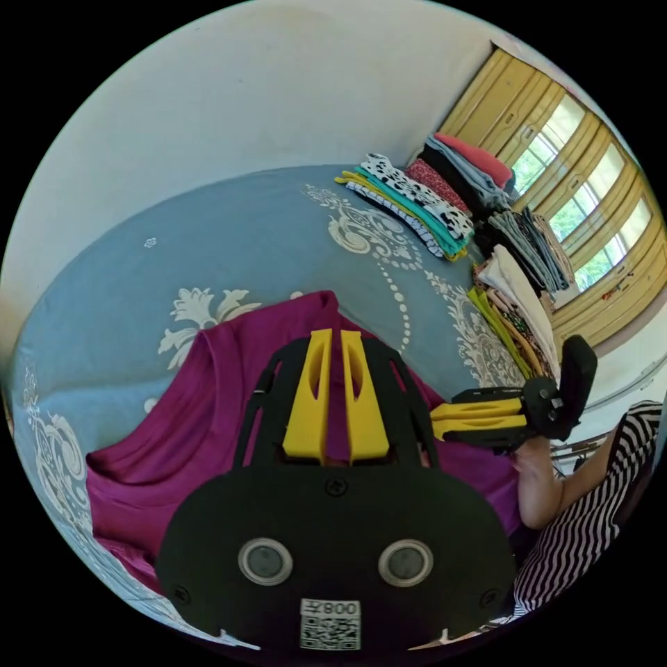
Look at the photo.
Where along the depth axis is the surface at (x=219, y=264), counting from the camera?
Answer: 25.6 cm
Please tell me the depth of the surface at (x=463, y=193) as seen from the camera.
Answer: 62.9 cm
Find the distance between the surface at (x=235, y=199) and the camera.
Answer: 33.0 cm
Please estimate how far the surface at (x=235, y=199) lies from the surface at (x=219, y=264).
Answer: 20.8 cm
How far is the surface at (x=429, y=264) from me, looking through this camera?
Answer: 45.5 cm
Camera distance of the surface at (x=231, y=278)?
Answer: 25.5 cm
The surface at (x=436, y=306) is how far from the camera?
Answer: 38.4 cm
